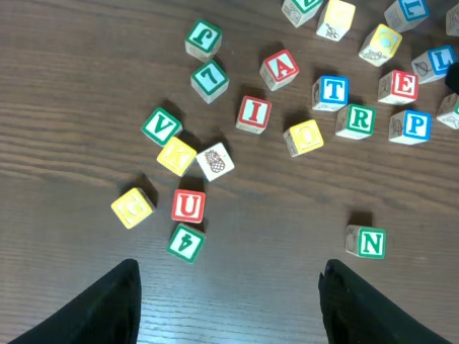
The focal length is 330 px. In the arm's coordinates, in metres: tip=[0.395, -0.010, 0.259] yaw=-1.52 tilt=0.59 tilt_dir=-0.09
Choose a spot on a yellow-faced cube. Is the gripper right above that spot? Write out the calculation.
Yellow-faced cube: pixel (177, 155)
Going straight down, the gripper lands at: (203, 223)
Offset right in the image ~ -0.028 m
Offset up in the image ~ 0.069 m
Image right, in the arm's axes = (cos(yaw), sin(yaw)) = (cos(-1.52), sin(-1.52)) = (0.051, -0.999)
Image up, in the arm's axes = (-sin(yaw), cos(yaw)) = (0.999, 0.051)
Move = offset right * image right + offset up * image up = -0.028 * (0.051, -0.999) + 0.069 * (0.999, 0.051) = (0.068, 0.031) m
Goal = tip + move = (0.395, -0.010) + (0.068, 0.031) = (0.463, 0.021) m
Distance to move = sqrt(0.068**2 + 0.031**2) = 0.075 m
Lined up (within 0.02 m)? 0.075 >= 0.02, so no
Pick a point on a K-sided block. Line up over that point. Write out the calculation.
K-sided block: pixel (409, 132)
Going straight down, the gripper lands at: (203, 223)
Offset right in the image ~ 0.220 m
Offset up in the image ~ 0.101 m
Image right, in the arm's axes = (cos(yaw), sin(yaw)) = (cos(-1.52), sin(-1.52)) = (0.051, -0.999)
Image up, in the arm's axes = (-sin(yaw), cos(yaw)) = (0.999, 0.051)
Move = offset right * image right + offset up * image up = 0.220 * (0.051, -0.999) + 0.101 * (0.999, 0.051) = (0.112, -0.215) m
Goal = tip + move = (0.395, -0.010) + (0.112, -0.215) = (0.507, -0.225) m
Distance to move = sqrt(0.112**2 + (-0.215)**2) = 0.242 m
Already lined up (within 0.02 m)? 0.242 >= 0.02, so no
